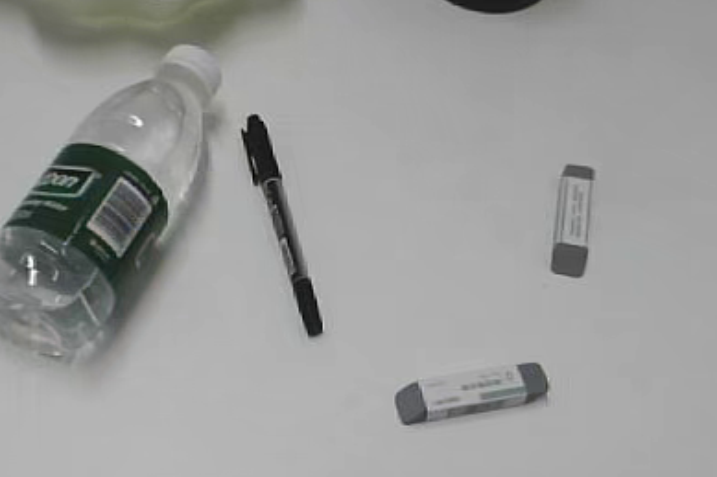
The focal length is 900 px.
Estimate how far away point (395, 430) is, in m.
0.387
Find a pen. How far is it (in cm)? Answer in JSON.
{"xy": [282, 225], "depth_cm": 43.9}
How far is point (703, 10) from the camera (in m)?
0.551
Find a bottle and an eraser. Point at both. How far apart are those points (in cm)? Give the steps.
Bottle: at (91, 210), depth ≈ 38.0 cm
Eraser: at (472, 393), depth ≈ 38.6 cm
Gap in the image plane ≈ 17.9 cm
Depth gap = 38.6 − 38.0 = 0.6 cm
Straight-line distance = √(gap in the image plane² + depth gap²) = √(17.9² + 0.6²) = 17.9 cm
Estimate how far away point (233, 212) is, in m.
0.456
